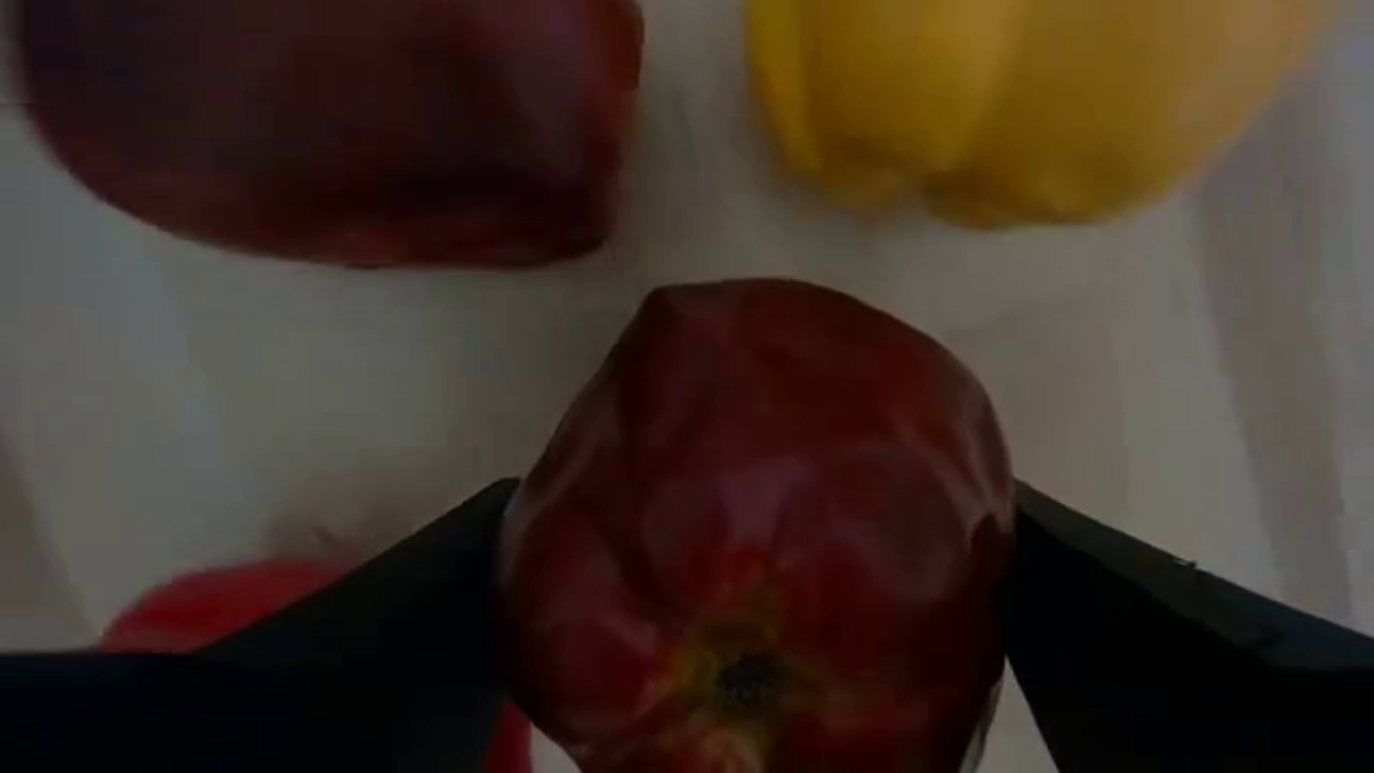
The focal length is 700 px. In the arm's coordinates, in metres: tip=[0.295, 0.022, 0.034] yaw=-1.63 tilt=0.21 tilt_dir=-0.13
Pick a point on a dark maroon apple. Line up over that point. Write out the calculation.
Dark maroon apple: pixel (756, 516)
Going straight down, the gripper lands at: (757, 509)
Error right in the picture: about -0.005 m
Error up in the picture: about 0.011 m
Picture right, in the arm's axes = (cos(yaw), sin(yaw)) = (cos(-1.63), sin(-1.63)) = (-0.059, -0.998)
Picture up, in the arm's axes = (-sin(yaw), cos(yaw)) = (0.998, -0.059)
Move = error right * picture right + error up * picture up = -0.005 * (-0.059, -0.998) + 0.011 * (0.998, -0.059) = (0.011, 0.004) m
Target = tip + move = (0.295, 0.022) + (0.011, 0.004) = (0.306, 0.026) m
Distance to move = sqrt(0.011^2 + 0.004^2) = 0.012 m
Lined up already (within 0.02 m)? 0.012 < 0.02, so yes
